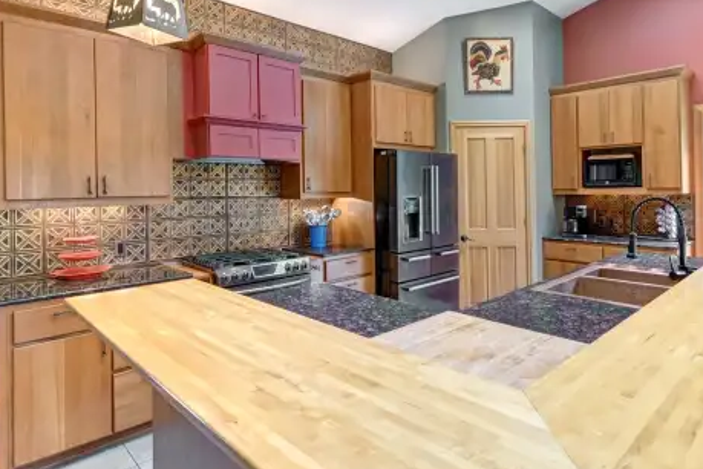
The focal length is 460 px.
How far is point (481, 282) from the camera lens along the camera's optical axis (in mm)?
4568

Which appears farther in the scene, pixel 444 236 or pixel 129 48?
pixel 444 236

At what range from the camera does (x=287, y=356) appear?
44.6 inches

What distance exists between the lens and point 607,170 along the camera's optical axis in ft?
14.1

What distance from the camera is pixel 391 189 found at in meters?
3.85

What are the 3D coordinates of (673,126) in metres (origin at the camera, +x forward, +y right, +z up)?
(3.86, 2.91, 0.97)

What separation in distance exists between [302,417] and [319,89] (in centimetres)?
348

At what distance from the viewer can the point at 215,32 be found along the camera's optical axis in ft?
11.6

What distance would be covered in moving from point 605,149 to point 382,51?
253cm

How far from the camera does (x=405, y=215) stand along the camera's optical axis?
3871mm

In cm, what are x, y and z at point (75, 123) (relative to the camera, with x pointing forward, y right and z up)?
(277, -161, 66)

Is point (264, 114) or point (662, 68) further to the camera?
point (662, 68)

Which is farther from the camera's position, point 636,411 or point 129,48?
point 129,48

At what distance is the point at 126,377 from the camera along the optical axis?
275 cm

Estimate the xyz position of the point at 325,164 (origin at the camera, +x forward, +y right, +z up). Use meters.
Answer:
(3.98, -0.22, 0.62)

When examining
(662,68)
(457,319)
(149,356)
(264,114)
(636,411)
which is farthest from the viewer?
(662,68)

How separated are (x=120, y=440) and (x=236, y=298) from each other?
1.73 m

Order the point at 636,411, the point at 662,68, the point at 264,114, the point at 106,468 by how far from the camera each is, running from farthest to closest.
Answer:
the point at 662,68
the point at 264,114
the point at 106,468
the point at 636,411

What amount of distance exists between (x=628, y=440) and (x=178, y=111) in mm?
3206

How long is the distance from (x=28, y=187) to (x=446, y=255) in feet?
10.3

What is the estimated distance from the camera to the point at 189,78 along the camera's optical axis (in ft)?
10.6

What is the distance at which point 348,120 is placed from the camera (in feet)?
13.5

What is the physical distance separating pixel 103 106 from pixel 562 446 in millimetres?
3049
